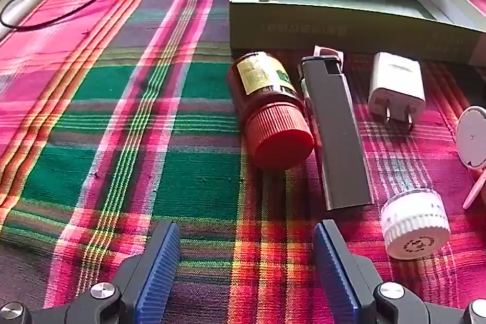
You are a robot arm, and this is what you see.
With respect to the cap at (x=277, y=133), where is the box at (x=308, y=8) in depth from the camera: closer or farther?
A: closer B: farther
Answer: B
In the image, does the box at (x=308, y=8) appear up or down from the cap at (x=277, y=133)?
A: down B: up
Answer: B
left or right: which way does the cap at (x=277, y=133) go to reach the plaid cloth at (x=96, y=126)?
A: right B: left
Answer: B
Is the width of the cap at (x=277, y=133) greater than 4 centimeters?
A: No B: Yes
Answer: A
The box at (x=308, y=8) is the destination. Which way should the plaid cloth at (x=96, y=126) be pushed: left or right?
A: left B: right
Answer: B
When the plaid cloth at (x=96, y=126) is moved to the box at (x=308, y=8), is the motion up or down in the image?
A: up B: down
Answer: A
